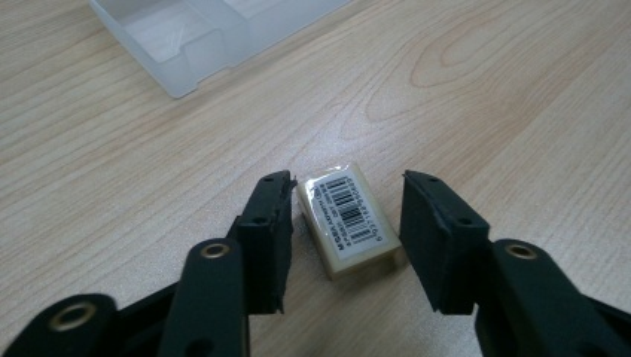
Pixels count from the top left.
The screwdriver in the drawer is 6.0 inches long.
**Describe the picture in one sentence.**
A small cream block with a barcode label sits on a wood-grain surface between two black gripper fingers, with part of a translucent plastic container behind it.

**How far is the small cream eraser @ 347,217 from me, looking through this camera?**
0.105 m

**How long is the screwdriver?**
The screwdriver is 6.0 inches long.

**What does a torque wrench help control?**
How tightly a bolt is turned

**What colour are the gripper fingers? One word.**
Black

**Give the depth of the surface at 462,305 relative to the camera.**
0.073 m

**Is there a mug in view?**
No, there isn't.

